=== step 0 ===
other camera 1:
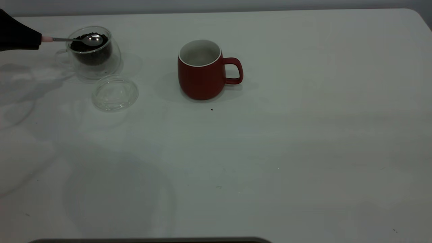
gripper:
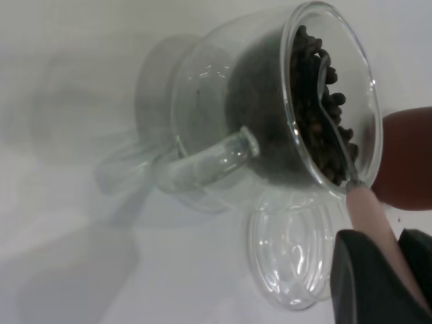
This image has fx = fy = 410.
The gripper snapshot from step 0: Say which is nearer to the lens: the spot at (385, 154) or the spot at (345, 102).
spot at (345, 102)
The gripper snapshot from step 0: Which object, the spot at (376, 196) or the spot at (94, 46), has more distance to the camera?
spot at (376, 196)
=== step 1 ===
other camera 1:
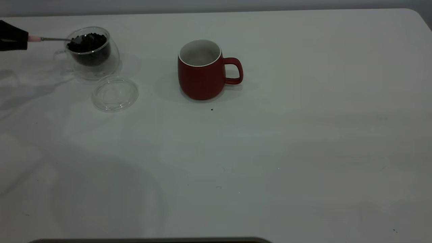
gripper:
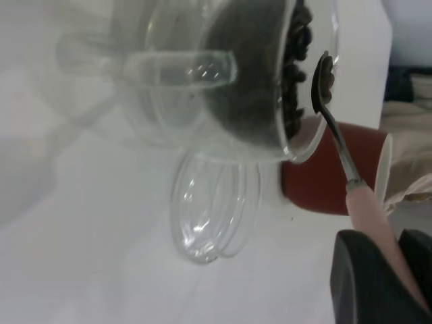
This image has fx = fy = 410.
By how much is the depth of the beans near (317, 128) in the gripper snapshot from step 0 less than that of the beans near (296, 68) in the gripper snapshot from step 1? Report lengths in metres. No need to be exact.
0.04
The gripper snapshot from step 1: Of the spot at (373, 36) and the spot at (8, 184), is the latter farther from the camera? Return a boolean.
false
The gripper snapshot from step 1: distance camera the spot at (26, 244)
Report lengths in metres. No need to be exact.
0.17
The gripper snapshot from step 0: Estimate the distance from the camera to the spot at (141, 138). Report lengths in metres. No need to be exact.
0.20
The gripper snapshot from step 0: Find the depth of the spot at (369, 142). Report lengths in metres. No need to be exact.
0.21
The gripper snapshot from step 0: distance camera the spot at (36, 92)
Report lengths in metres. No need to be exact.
0.17
